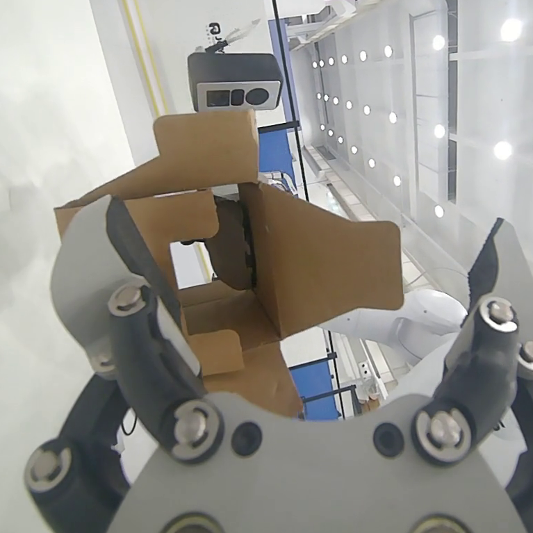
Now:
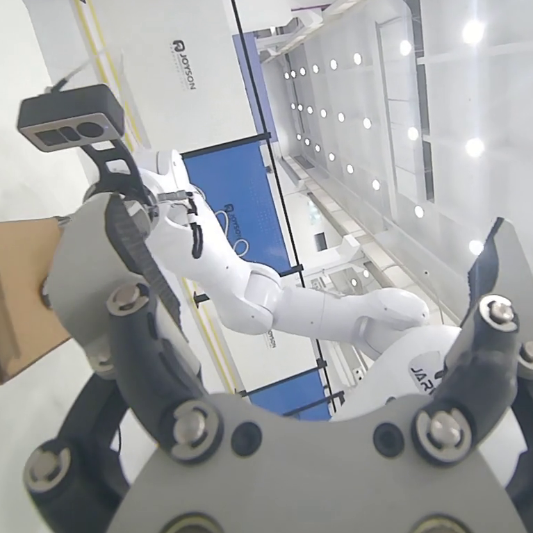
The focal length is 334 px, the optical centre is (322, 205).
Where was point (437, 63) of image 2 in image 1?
[470, 60]
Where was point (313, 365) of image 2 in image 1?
[322, 355]
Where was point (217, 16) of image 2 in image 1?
[253, 0]
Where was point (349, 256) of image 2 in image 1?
hidden
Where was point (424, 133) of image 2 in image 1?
[451, 132]
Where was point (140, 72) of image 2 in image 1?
[174, 53]
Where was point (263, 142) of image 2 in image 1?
[290, 130]
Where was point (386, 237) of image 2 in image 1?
[403, 234]
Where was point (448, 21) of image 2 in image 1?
[486, 18]
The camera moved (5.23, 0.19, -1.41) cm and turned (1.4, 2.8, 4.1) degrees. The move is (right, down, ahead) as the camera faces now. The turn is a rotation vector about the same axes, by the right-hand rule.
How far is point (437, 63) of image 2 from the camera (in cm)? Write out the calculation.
Match in image 1: (470, 60)
Lens distortion: small
Without the rotation = (470, 60) rotated by (-1.4, -2.8, -4.1) degrees = (439, 63)
Shift in x = 439 − 437 = 2 px, too small to triangulate
Depth by eye ≈ 499.1 cm
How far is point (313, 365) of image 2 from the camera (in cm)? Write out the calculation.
Match in image 1: (322, 355)
Lens distortion: small
Without the rotation = (322, 355) rotated by (-1.4, -2.8, -4.1) degrees = (317, 365)
Shift in x = 317 − 313 = 4 px, too small to triangulate
Depth by eye ≈ 379.6 cm
